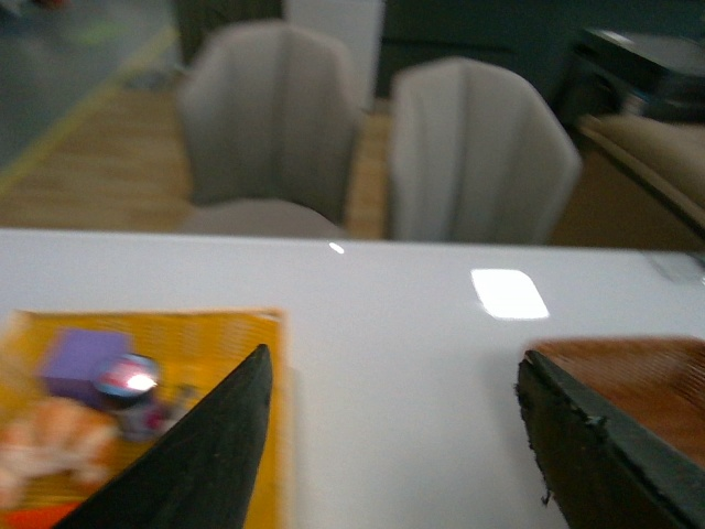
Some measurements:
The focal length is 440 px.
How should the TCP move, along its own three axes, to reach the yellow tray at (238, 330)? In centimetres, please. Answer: Measured from the fingertips in gripper coordinates, the yellow tray at (238, 330) lies 12.6 centimetres to the left, 21.2 centimetres down and 28.7 centimetres forward.
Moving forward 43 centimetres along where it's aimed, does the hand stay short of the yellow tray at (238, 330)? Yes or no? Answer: no
